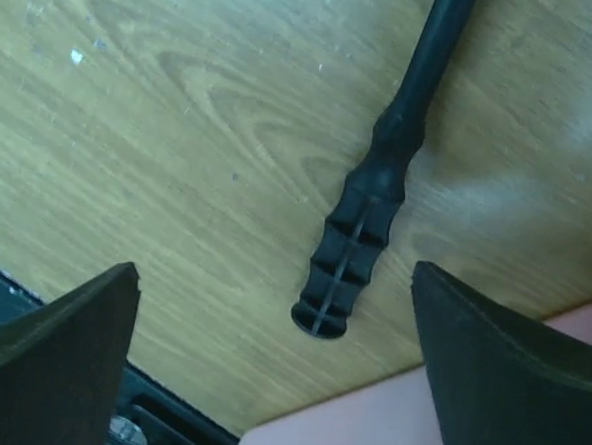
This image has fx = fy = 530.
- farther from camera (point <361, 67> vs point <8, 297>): point <8, 297>
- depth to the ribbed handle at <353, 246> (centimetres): 17.8
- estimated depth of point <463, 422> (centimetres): 10.9
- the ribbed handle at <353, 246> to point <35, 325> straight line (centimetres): 10.6
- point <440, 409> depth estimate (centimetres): 12.6
